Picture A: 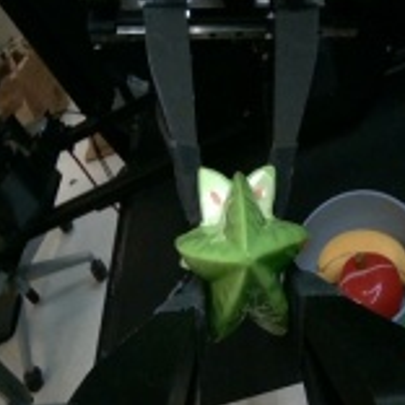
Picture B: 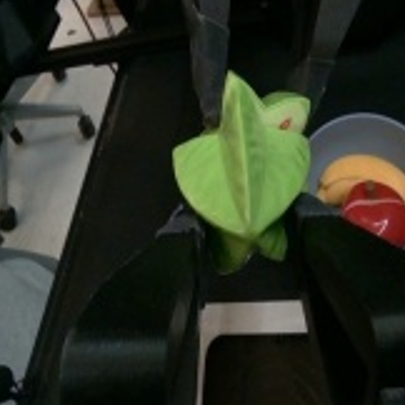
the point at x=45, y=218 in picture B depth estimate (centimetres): 162.4
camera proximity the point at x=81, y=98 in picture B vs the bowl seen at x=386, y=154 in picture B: bowl seen at x=386, y=154 in picture B
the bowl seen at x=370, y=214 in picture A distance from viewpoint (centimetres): 37.9
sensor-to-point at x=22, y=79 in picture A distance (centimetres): 231.7
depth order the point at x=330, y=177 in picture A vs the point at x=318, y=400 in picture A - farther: point at x=330, y=177 in picture A
